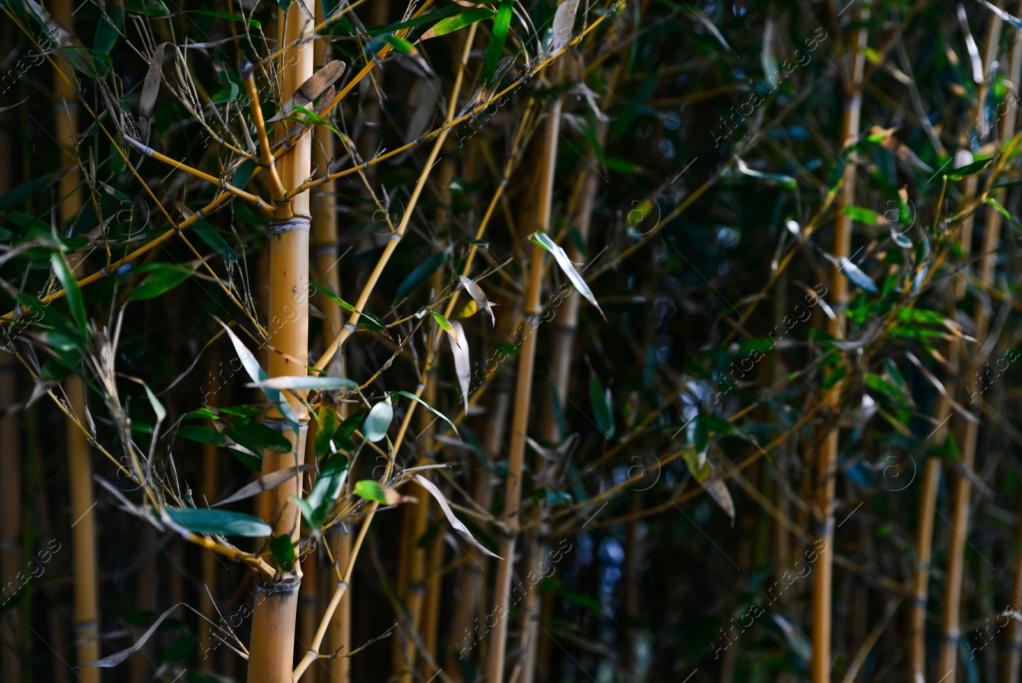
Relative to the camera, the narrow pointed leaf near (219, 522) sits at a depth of 79.6 centimetres.
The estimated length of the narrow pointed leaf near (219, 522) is 8.8 centimetres.
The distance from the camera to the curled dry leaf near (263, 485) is 82.8 centimetres.
